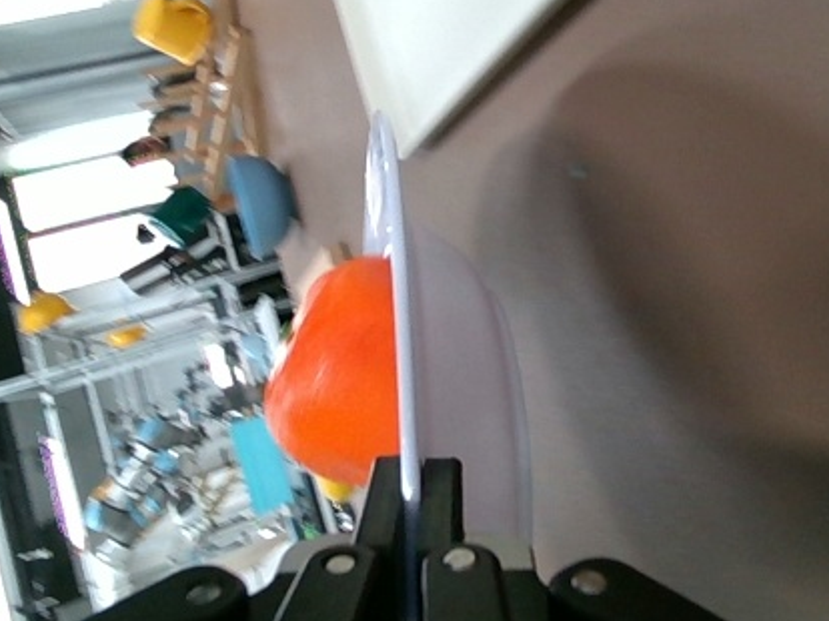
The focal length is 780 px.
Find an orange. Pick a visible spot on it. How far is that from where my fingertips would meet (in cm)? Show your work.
Where the fingertips would meet: at (420, 497), depth ~ 16.4 cm
Orange: at (331, 401), depth ~ 20.6 cm
Ahead = object depth - fingertip depth = 20.6 - 16.4 = 4.2 cm
Right of the fingertips ~ -2.6 cm
Down from the fingertips ~ -1.0 cm
Straight-line distance = sqrt(ahead**2 + right**2 + down**2) = sqrt(4.2**2 + (-2.6)**2 + (-1.0)**2) = 5.0 cm
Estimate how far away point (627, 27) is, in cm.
21.2
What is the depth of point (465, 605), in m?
0.104
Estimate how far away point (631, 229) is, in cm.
23.3
